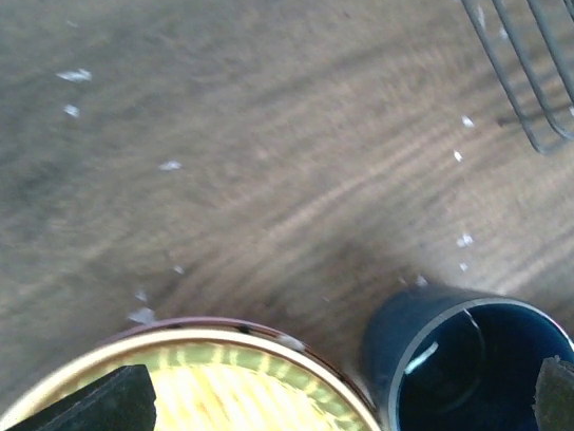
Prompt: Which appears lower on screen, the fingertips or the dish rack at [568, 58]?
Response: The fingertips.

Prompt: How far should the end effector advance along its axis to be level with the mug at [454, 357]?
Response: 5.0 in.

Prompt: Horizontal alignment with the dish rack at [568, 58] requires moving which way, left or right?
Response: Right.

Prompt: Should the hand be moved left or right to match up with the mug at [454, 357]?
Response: Right.

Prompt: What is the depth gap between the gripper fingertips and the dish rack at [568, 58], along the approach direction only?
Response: 8.9 in.

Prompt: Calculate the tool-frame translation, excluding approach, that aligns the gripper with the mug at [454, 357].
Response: Right 2.7 in, down 4.0 in.

